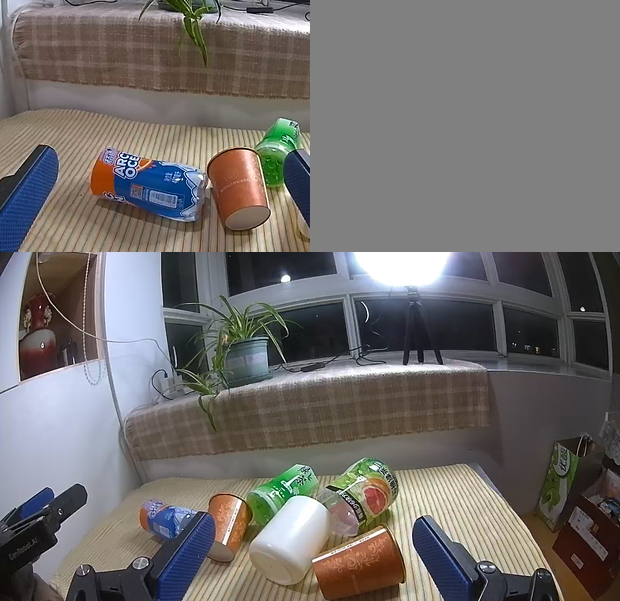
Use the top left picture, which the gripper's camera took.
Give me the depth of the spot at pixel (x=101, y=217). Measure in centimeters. 30.0cm.
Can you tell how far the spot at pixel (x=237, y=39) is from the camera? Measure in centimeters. 43.8cm.
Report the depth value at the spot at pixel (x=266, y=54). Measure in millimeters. 443mm.
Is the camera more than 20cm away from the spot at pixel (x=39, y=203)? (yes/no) No.
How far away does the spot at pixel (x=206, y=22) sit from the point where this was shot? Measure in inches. 17.1in.
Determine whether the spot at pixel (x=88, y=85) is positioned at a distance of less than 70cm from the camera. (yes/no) Yes.
